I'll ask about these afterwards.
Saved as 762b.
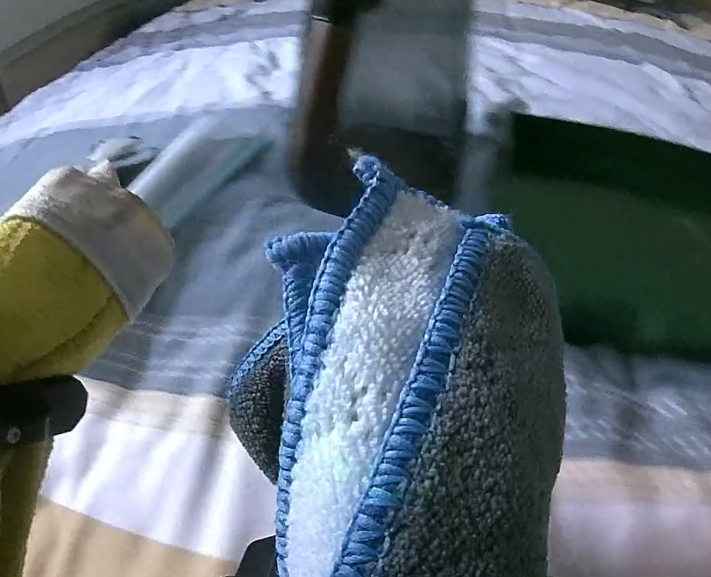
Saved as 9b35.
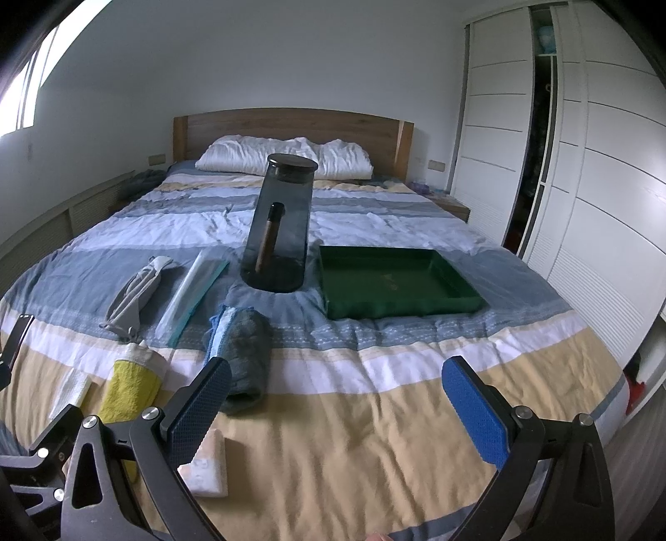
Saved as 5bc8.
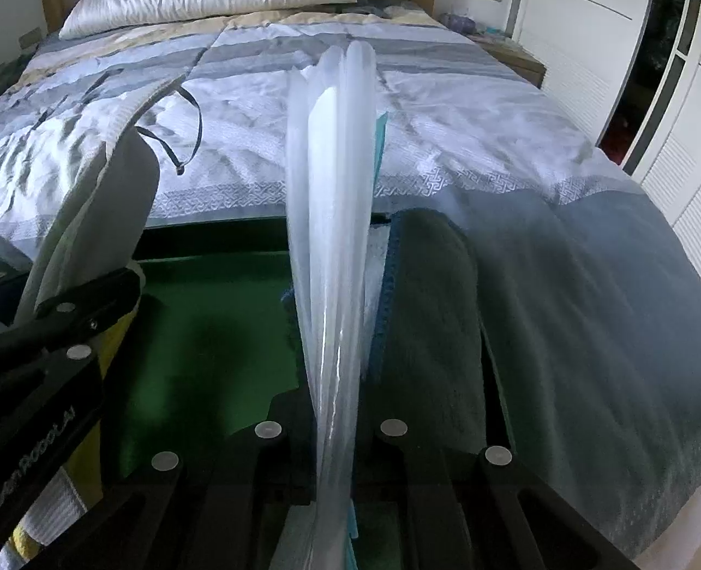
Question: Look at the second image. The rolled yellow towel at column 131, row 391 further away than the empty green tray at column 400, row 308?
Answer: no

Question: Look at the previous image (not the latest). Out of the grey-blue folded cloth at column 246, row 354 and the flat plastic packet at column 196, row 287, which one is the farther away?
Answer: the flat plastic packet

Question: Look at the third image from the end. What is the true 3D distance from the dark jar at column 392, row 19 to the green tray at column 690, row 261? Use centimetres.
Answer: roughly 25.8 centimeters

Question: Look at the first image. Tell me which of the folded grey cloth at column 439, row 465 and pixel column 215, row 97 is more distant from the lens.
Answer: pixel column 215, row 97

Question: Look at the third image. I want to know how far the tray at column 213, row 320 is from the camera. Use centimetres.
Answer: roughly 20.0 centimeters

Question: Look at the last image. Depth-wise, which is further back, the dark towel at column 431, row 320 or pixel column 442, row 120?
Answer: pixel column 442, row 120

